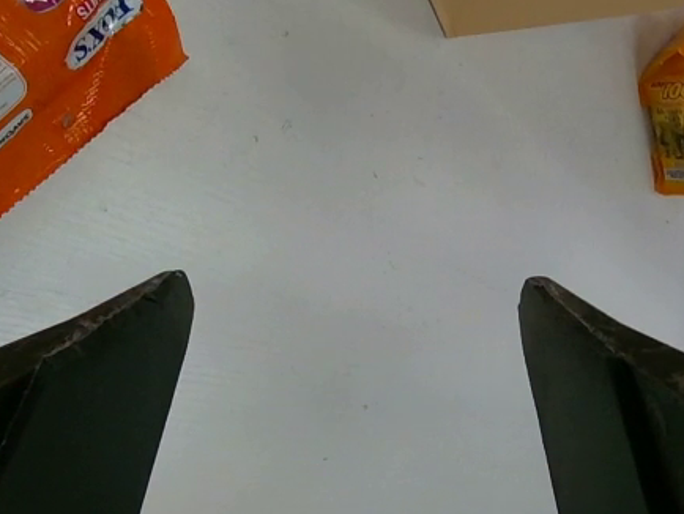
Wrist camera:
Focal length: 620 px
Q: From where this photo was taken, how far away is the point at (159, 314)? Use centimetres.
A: I'd estimate 13.4 centimetres.
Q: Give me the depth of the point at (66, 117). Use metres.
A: That's 0.232 metres.
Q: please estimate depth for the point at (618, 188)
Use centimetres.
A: It's roughly 53.5 centimetres from the lens.
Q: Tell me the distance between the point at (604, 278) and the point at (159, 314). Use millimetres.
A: Just about 488 millimetres.
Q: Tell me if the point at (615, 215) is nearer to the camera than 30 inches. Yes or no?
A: yes
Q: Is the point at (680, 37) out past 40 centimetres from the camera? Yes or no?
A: yes
